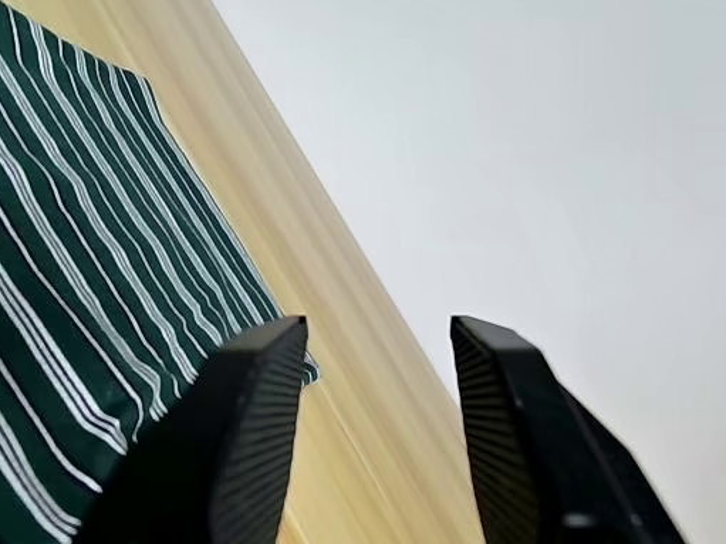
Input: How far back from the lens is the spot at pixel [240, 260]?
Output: 37.3 cm
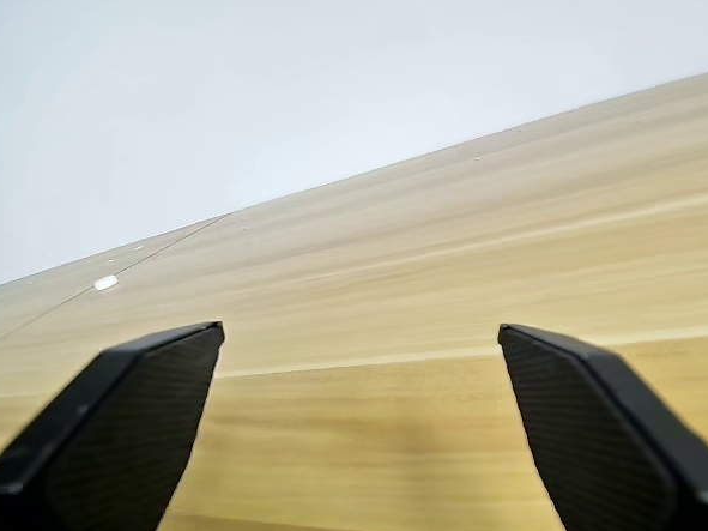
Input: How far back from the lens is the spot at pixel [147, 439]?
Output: 6.5 cm
